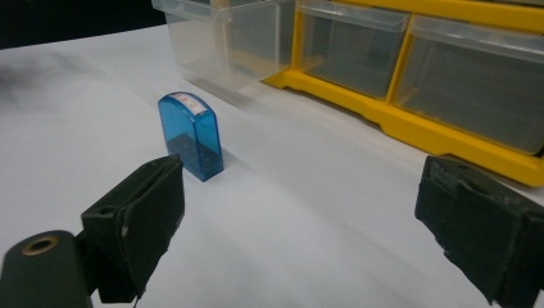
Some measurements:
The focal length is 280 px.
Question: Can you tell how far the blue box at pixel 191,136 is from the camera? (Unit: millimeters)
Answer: 194 mm

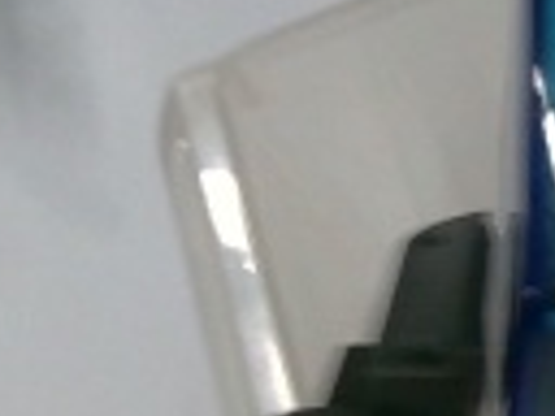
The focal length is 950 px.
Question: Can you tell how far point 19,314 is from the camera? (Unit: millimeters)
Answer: 253 mm

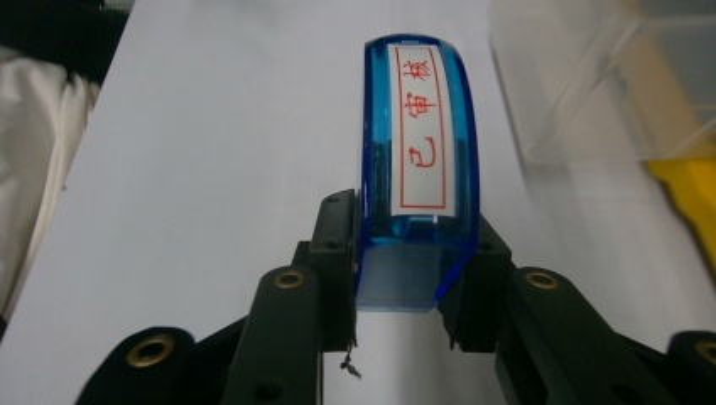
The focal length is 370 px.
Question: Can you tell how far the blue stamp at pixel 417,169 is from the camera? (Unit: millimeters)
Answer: 64 mm

